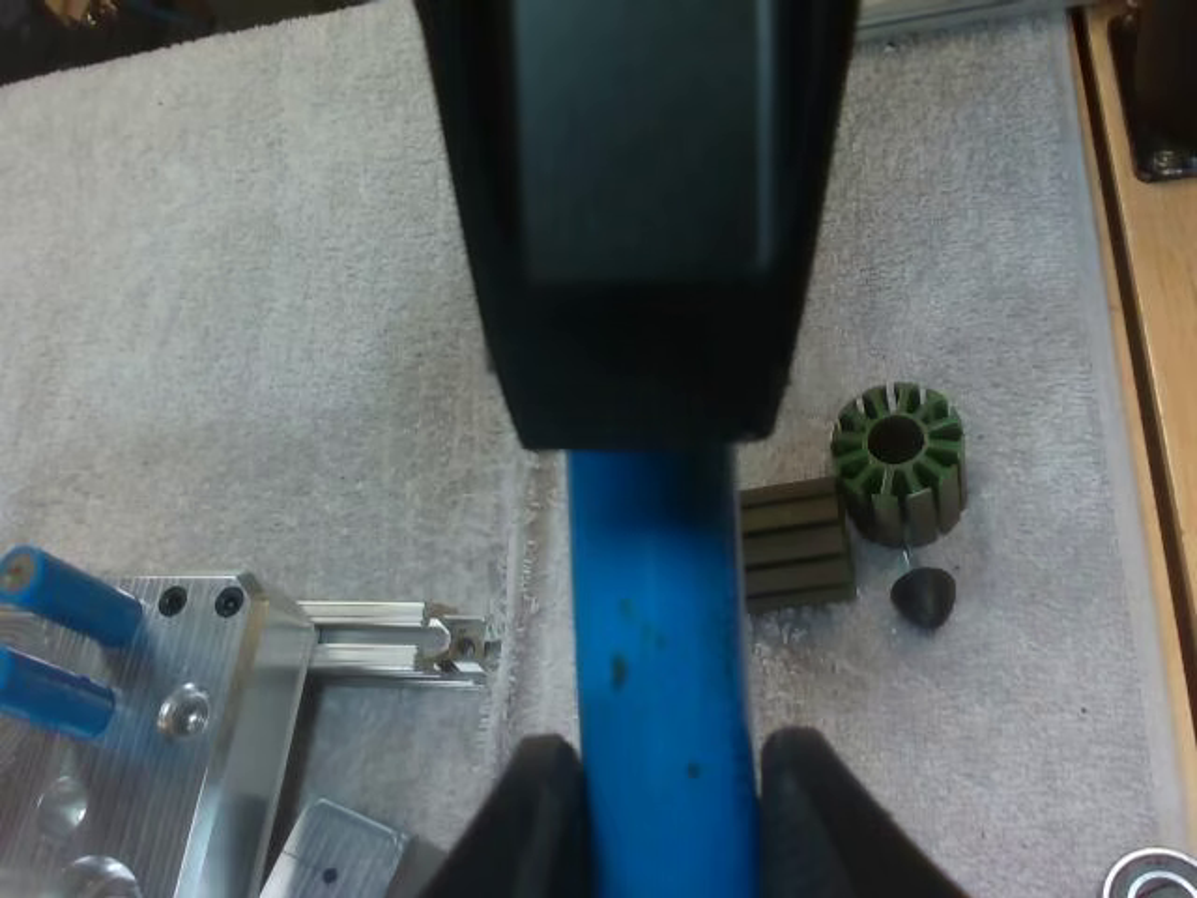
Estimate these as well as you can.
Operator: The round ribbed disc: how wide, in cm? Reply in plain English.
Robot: To fit around the round ribbed disc, the fingers should spread 3.8 centimetres.
